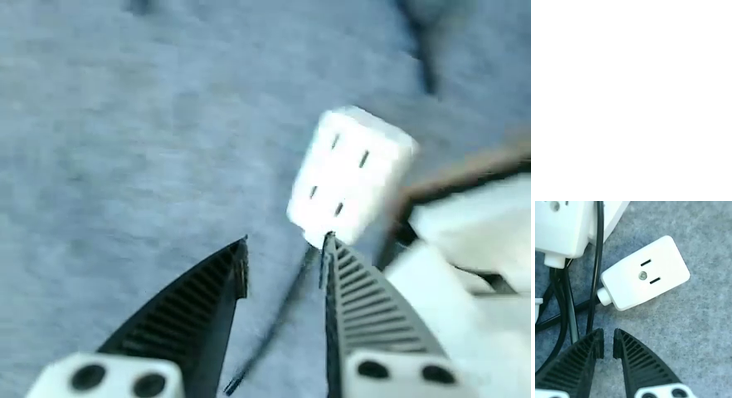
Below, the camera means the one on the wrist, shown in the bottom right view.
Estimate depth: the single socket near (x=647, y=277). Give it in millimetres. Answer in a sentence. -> The single socket near (x=647, y=277) is at a depth of 113 mm.
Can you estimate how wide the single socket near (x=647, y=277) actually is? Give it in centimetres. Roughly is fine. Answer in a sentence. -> Measured across, the single socket near (x=647, y=277) comes to 3 cm.
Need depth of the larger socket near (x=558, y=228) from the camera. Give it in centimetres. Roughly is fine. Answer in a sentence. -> The camera is separated from the larger socket near (x=558, y=228) by 10 cm.
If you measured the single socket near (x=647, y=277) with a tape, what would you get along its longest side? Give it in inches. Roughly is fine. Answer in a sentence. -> The physical length of the single socket near (x=647, y=277) comes to roughly 2 in.
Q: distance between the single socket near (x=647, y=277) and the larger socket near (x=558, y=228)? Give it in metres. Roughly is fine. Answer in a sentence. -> The direct distance between the single socket near (x=647, y=277) and the larger socket near (x=558, y=228) works out to 0.06 m.
